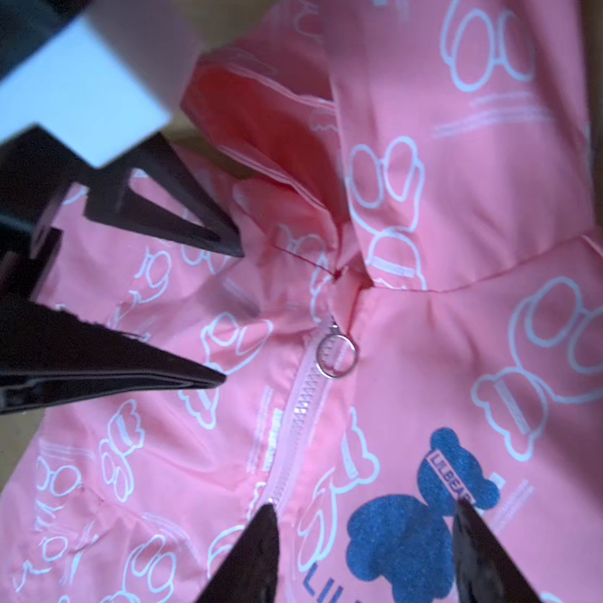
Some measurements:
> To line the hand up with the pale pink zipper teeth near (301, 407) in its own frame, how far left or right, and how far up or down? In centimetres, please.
left: 2.6, then down: 3.3
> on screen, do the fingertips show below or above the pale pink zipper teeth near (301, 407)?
below
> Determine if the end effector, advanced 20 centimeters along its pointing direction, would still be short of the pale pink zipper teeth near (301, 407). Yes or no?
no
